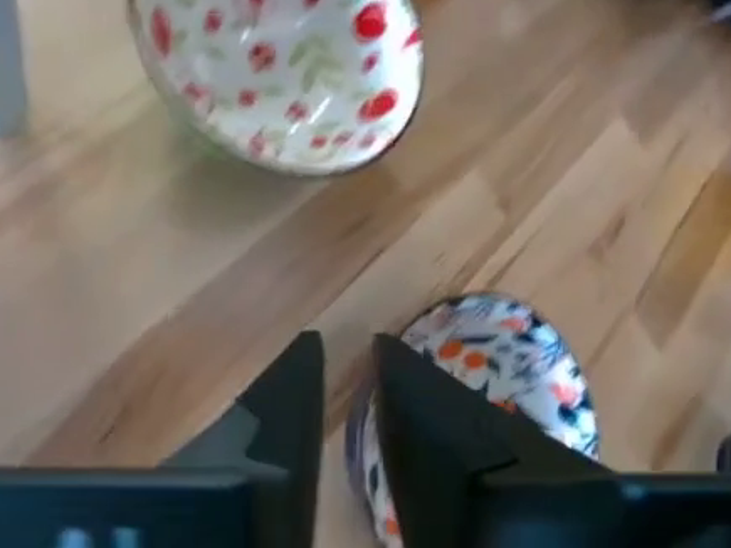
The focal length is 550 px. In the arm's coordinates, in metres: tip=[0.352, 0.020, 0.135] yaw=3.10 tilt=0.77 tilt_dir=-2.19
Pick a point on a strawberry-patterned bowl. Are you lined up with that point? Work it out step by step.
Strawberry-patterned bowl: at (278, 42)
Where the gripper would land if lowered vertically: (183, 390)
Offset right in the image ≈ 0.028 m
Offset up in the image ≈ 0.157 m
Image right, in the arm's axes = (cos(yaw), sin(yaw)) = (cos(3.10), sin(3.10)) = (-0.999, 0.042)
Image up, in the arm's axes = (-sin(yaw), cos(yaw)) = (-0.042, -0.999)
Move = offset right * image right + offset up * image up = 0.028 * (-0.999, 0.042) + 0.157 * (-0.042, -0.999) = (-0.035, -0.156) m
Goal = tip + move = (0.352, 0.020) + (-0.035, -0.156) = (0.317, -0.136) m
Length of the move = sqrt((-0.035)^2 + (-0.156)^2) = 0.160 m
Lined up (within 0.02 m)? 0.160 >= 0.02, so no
